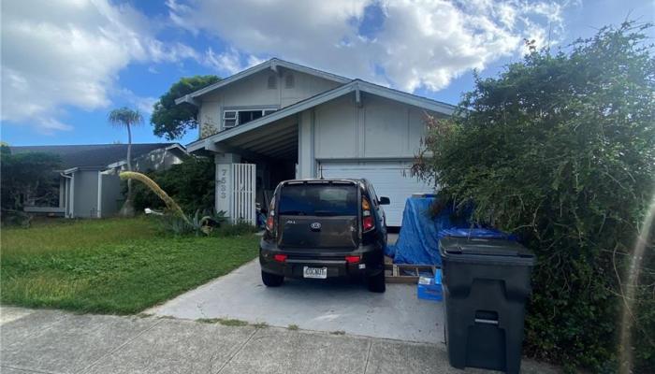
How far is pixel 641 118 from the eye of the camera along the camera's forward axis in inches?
128

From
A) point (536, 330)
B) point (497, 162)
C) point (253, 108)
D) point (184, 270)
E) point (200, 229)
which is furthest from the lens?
point (253, 108)

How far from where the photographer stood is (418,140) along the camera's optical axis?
33.1ft

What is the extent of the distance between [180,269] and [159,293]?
1.27m

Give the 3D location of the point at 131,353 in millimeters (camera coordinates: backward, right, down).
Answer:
(-3404, -1978, 1686)

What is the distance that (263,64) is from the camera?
14336 millimetres

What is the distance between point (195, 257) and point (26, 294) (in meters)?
2.78

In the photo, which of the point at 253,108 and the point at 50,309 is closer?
the point at 50,309

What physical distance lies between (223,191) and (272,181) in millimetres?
4664

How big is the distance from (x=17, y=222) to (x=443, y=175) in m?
16.4

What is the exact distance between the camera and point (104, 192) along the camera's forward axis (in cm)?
1711

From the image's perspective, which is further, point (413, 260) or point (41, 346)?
point (413, 260)

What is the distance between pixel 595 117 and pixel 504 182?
100cm

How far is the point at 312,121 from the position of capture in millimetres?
10656

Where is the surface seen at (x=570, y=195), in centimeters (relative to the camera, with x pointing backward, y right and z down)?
(-314, 226, 8)

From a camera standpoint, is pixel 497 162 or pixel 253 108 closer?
pixel 497 162

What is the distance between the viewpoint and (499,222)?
3.71 metres

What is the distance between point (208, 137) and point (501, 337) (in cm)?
934

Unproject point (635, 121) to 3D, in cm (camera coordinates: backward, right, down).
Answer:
(-325, 297, -63)

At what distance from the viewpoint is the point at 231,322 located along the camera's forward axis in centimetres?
407

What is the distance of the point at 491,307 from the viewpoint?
2.97m

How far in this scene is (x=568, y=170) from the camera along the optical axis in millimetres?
3193

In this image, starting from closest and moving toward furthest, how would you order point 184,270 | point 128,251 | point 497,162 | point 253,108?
point 497,162, point 184,270, point 128,251, point 253,108
